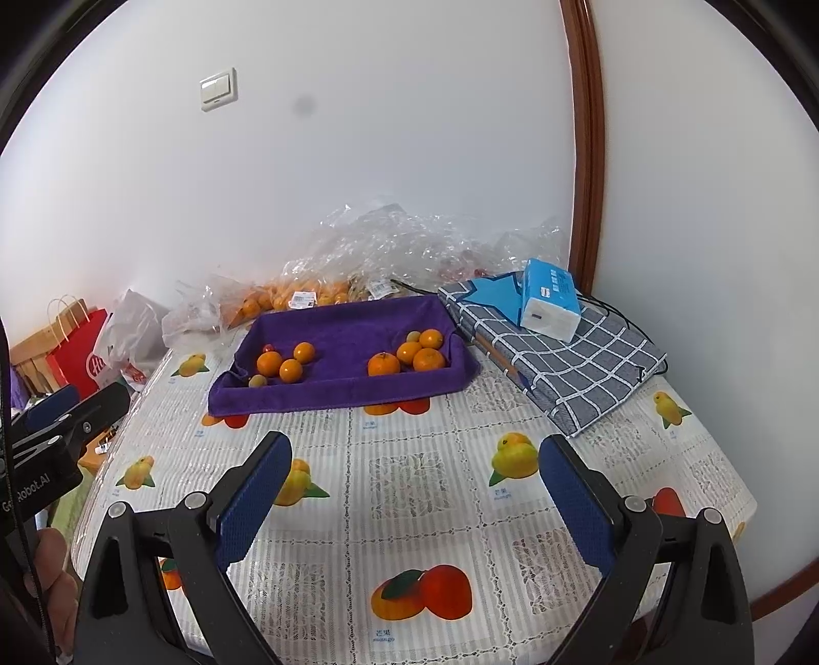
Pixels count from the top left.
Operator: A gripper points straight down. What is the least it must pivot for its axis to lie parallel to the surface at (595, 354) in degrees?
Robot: About 78°.
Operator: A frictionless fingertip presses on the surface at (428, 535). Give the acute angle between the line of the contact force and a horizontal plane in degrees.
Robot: About 90°.
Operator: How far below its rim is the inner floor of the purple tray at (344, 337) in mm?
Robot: About 31 mm.
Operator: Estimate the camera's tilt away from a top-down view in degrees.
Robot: About 57°.
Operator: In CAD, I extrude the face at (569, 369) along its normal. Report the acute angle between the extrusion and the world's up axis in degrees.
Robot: About 10°.
